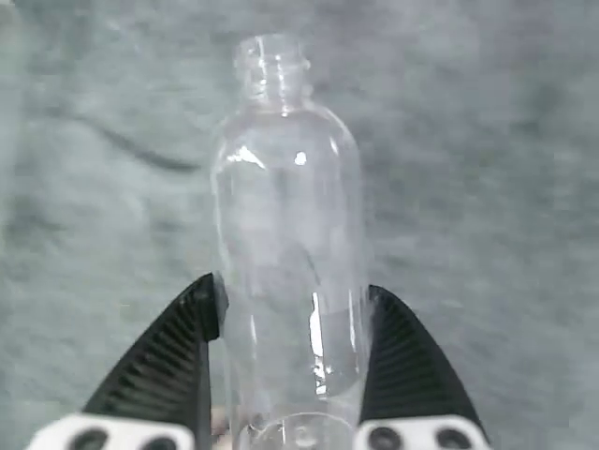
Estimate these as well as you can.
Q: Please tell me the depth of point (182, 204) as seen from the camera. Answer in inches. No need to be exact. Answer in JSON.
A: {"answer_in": 7}
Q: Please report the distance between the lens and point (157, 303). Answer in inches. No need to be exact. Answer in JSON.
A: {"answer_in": 7}
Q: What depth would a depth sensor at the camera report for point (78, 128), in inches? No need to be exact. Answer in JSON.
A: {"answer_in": 7}
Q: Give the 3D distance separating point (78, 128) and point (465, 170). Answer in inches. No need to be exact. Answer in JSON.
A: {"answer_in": 6}
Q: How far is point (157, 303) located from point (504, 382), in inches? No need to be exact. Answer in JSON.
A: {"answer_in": 6}
